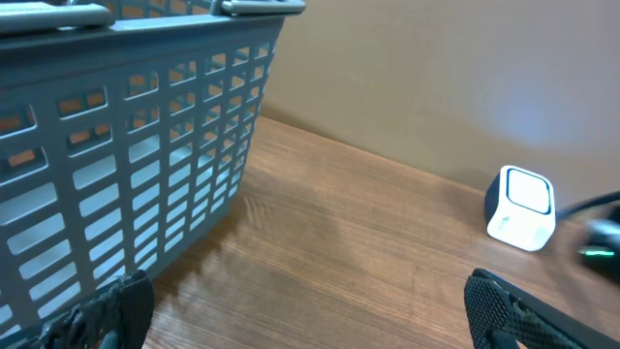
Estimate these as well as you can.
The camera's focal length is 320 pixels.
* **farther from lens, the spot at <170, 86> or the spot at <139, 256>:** the spot at <139, 256>
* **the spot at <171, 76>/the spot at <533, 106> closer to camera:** the spot at <171, 76>
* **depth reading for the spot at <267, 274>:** 378 millimetres
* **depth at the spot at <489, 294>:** 82 millimetres
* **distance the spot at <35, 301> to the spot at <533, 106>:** 693 millimetres
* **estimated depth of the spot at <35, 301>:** 189 millimetres
